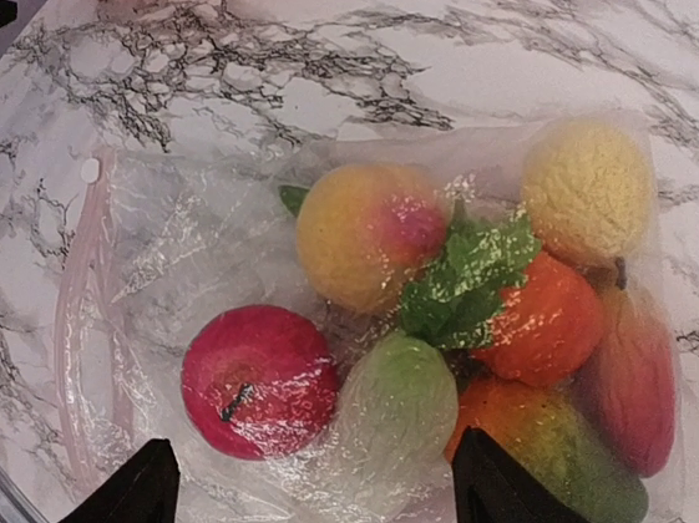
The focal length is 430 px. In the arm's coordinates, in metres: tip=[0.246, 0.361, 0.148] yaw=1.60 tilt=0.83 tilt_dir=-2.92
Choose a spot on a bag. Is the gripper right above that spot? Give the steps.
Bag: at (461, 278)
Where the gripper would land: (350, 429)
Error right in the image ≈ 0.046 m
Error up in the image ≈ 0.057 m
Image right, in the arm's axes = (cos(yaw), sin(yaw)) = (cos(1.60), sin(1.60)) = (-0.029, 1.000)
Image up, in the arm's axes = (-sin(yaw), cos(yaw)) = (-1.000, -0.029)
Move = error right × image right + error up × image up = 0.046 × (-0.029, 1.000) + 0.057 × (-1.000, -0.029) = (-0.058, 0.044) m
Target = tip + move = (0.246, 0.361) + (-0.058, 0.044) = (0.188, 0.405) m
Distance to move = √((-0.058)² + 0.044²) = 0.073 m
Lined up (within 0.02 m)? 0.073 ≥ 0.02, so no
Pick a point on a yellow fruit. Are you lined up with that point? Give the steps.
Yellow fruit: at (588, 178)
Where the gripper would land: (350, 429)
Error right in the image ≈ 0.110 m
Error up in the image ≈ 0.096 m
Image right, in the arm's axes = (cos(yaw), sin(yaw)) = (cos(1.60), sin(1.60)) = (-0.029, 1.000)
Image up, in the arm's axes = (-sin(yaw), cos(yaw)) = (-1.000, -0.029)
Move = error right × image right + error up × image up = 0.110 × (-0.029, 1.000) + 0.096 × (-1.000, -0.029) = (-0.099, 0.107) m
Target = tip + move = (0.246, 0.361) + (-0.099, 0.107) = (0.147, 0.468) m
Distance to move = √((-0.099)² + 0.107²) = 0.146 m
Lined up (within 0.02 m)? 0.146 ≥ 0.02, so no
